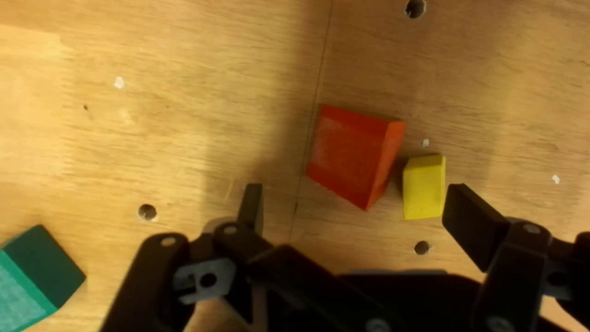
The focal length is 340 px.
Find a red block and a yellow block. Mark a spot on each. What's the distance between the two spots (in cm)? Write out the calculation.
Red block: at (352, 154), depth ~ 15.6 cm
Yellow block: at (423, 190), depth ~ 17.1 cm
Offset across the image ~ 4.2 cm
Depth offset = 17.1 - 15.6 = 1.5 cm
Straight-line distance = sqrt(offset across the image**2 + depth offset**2) = sqrt(4.2**2 + 1.5**2) = 4.5 cm
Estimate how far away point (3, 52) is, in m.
0.158
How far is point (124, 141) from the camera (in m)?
0.173
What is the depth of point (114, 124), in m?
0.171
